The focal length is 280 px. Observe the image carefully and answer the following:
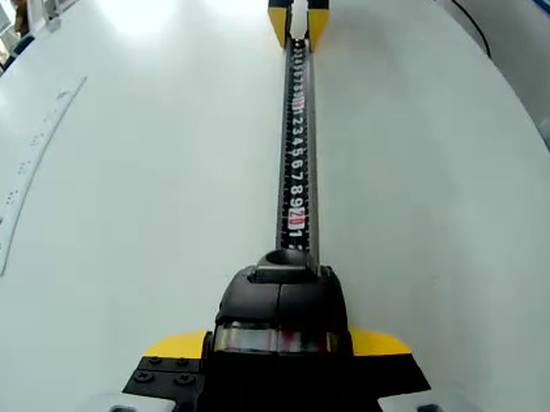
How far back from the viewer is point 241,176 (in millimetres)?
197

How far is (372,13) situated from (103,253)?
42.8 cm

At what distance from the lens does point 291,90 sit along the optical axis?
22.3 cm

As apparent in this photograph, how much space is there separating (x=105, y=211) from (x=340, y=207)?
18.2cm

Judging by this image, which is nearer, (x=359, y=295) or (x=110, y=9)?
(x=359, y=295)

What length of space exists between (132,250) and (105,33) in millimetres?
478

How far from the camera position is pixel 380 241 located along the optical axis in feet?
0.542

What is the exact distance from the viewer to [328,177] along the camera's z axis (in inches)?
7.46

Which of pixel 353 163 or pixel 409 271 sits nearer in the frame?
pixel 409 271

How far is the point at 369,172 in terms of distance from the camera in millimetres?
188

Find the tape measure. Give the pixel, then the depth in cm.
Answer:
[278, 377], 6.5 cm

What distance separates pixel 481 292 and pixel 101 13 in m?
0.874

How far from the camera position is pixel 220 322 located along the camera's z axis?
77 millimetres

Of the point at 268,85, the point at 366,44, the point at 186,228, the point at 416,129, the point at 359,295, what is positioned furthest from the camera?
the point at 366,44

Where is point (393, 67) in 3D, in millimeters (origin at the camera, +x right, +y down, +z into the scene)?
(123, -144, 243)

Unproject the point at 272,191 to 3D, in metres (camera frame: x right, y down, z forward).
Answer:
(-0.002, -0.010, 0.189)

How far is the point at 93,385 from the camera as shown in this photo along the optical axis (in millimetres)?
134

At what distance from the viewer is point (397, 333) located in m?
0.139
